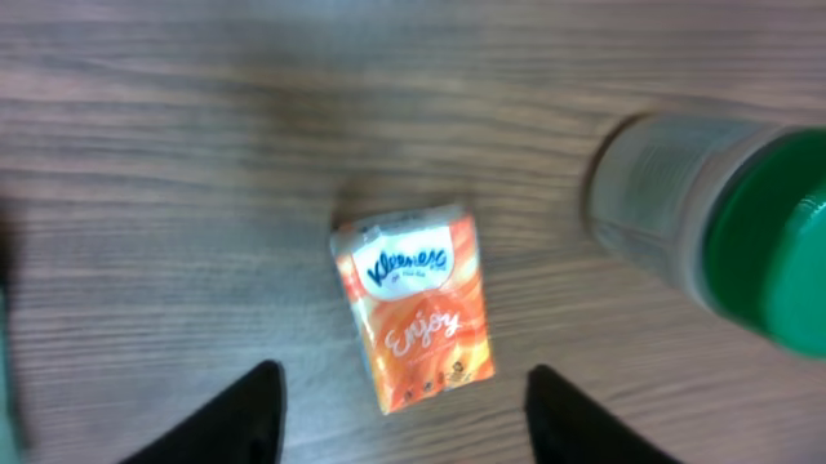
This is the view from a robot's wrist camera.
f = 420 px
- If you stood behind the camera looking the way it points, which hand would be on the side of the green-lidded jar: left or right?
= right
- Mirror the photo across its vertical centre line. From the green-lidded jar, which way is the orange Kleenex tissue pack now, left or right?
= right
- If y coordinates were measured upward from the bottom edge of the photo, which of the orange Kleenex tissue pack or the green-lidded jar would have the larger y?
= the green-lidded jar
